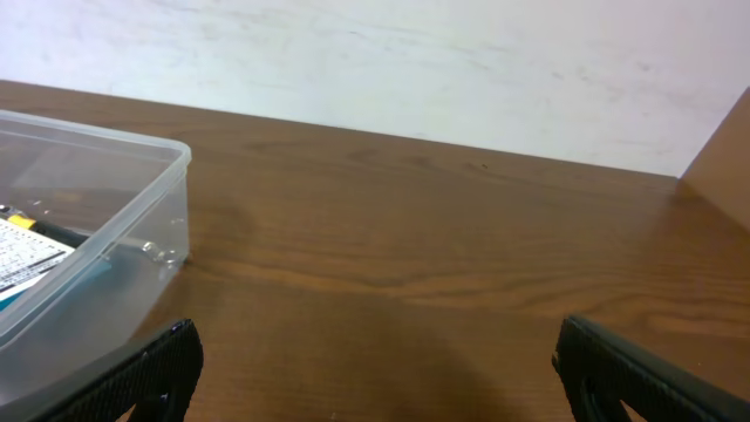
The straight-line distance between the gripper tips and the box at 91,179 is 30.6 cm.
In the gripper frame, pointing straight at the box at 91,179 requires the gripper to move down.
